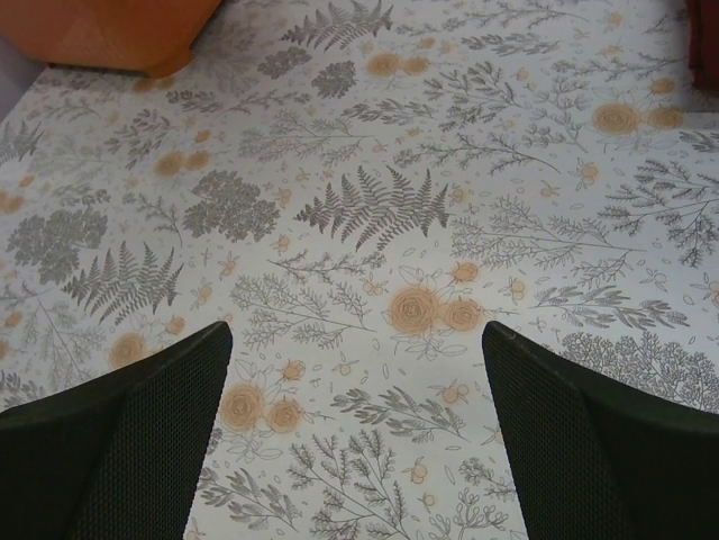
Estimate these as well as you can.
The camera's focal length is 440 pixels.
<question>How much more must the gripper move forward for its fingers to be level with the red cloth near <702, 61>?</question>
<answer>Still 27.4 centimeters.</answer>
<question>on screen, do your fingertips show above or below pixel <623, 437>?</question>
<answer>The fingertips appear above pixel <623, 437> in the image.</answer>
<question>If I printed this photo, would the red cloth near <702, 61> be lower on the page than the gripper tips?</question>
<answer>No.</answer>
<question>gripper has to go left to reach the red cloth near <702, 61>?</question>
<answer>no</answer>
